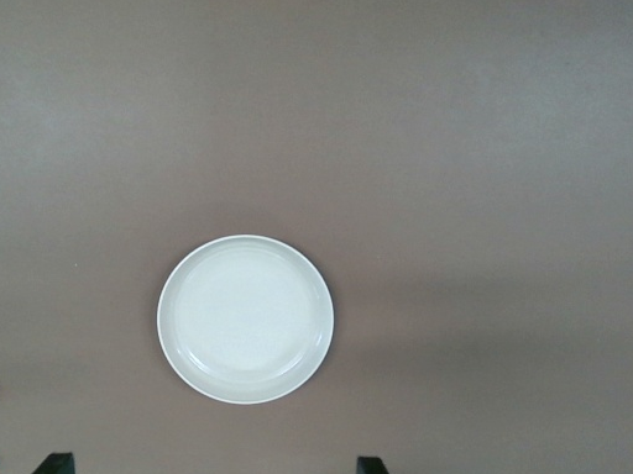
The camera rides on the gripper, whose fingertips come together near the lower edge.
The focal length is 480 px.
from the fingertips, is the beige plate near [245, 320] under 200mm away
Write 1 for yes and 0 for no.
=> 0
